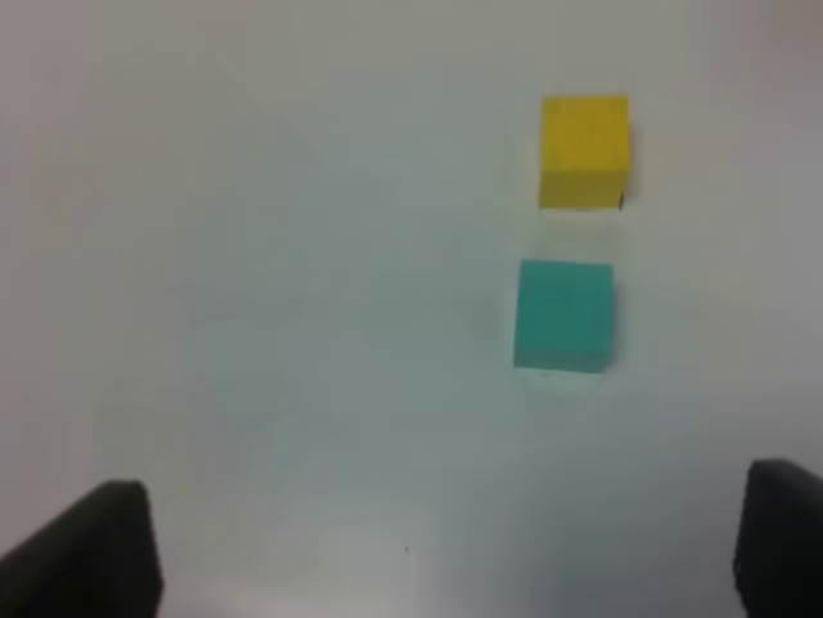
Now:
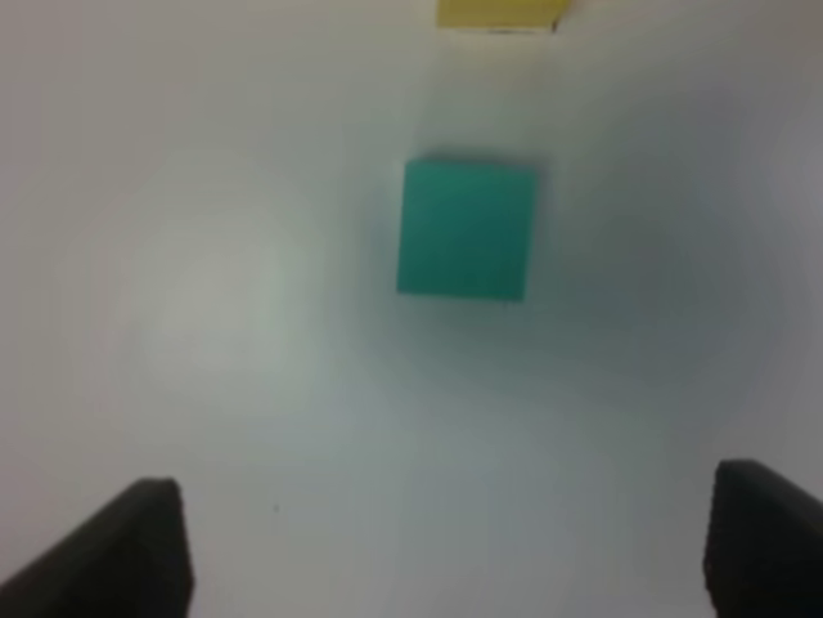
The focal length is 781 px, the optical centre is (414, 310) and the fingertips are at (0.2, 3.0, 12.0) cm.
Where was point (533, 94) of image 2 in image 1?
[607, 243]
